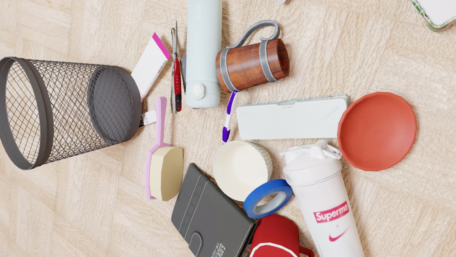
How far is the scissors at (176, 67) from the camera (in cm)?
67.8
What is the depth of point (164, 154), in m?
0.69
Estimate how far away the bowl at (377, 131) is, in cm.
50.2
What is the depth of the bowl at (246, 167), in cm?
62.8
